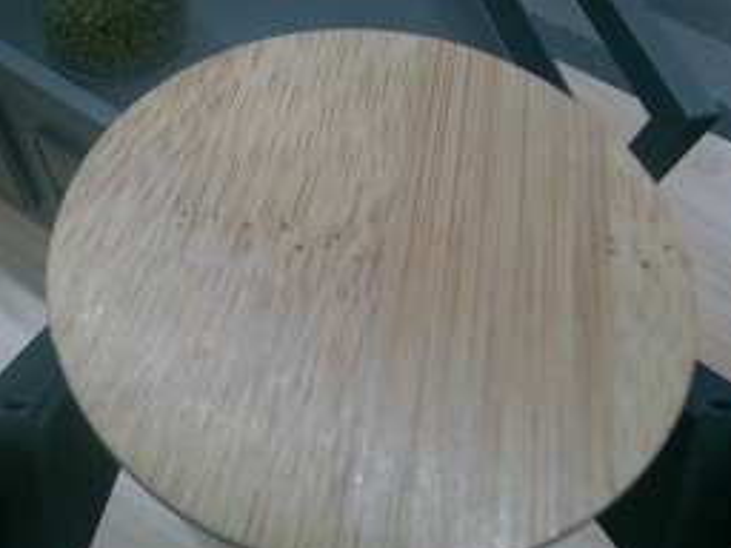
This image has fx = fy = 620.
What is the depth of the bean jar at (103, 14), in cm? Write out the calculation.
Actual size ≈ 5.4 cm
Edges: (38, 14), (187, 14)
Size in the image = 187 − 38 = 149 px
Depth = focal length × actual size ÷ size in the image = 620 × 5.4 ÷ 149 = 22.5 cm
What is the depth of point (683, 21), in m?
1.430
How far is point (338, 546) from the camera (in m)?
0.049
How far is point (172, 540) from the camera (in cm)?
27.6
